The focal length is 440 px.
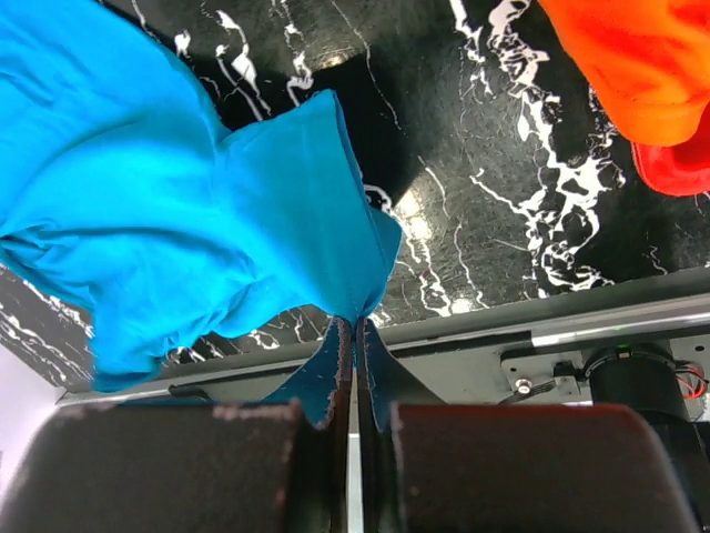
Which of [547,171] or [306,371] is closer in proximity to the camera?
[306,371]

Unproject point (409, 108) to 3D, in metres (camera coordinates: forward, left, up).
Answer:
(0.287, -0.033, 0.108)

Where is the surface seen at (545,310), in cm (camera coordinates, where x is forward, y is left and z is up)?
(36.4, -15.6, -3.3)

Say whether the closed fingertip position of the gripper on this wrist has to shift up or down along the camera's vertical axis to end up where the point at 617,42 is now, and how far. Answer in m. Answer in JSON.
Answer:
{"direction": "up", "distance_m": 0.105}

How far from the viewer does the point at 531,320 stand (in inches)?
14.81

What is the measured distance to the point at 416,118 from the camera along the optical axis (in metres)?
0.289

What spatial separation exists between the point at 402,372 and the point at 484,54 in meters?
0.228

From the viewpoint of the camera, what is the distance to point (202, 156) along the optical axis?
33.5 cm

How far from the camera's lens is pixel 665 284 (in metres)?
0.318

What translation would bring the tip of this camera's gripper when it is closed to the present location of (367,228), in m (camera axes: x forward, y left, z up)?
(0.026, -0.005, 0.037)

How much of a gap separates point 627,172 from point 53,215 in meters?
0.508

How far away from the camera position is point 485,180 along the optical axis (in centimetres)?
30.3

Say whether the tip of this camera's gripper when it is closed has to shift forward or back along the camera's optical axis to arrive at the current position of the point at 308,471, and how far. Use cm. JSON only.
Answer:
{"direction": "back", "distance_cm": 10.2}

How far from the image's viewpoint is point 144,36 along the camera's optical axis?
11.94 inches

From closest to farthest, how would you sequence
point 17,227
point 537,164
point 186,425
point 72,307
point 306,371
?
1. point 186,425
2. point 306,371
3. point 537,164
4. point 17,227
5. point 72,307

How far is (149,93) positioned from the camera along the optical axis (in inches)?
13.03

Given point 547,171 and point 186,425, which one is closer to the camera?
point 186,425

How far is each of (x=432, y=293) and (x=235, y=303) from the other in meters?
0.198

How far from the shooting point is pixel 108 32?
1.014 ft

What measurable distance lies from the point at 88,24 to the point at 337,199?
0.869 feet

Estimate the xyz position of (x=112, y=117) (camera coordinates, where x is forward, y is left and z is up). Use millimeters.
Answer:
(355, 204, 127)

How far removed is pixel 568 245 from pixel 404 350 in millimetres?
191

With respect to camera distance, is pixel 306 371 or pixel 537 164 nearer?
pixel 306 371

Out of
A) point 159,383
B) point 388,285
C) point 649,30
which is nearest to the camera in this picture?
point 649,30

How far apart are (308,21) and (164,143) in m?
0.151

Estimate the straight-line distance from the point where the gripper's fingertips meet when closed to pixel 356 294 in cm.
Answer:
1.4

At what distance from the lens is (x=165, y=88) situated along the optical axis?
1.058 ft
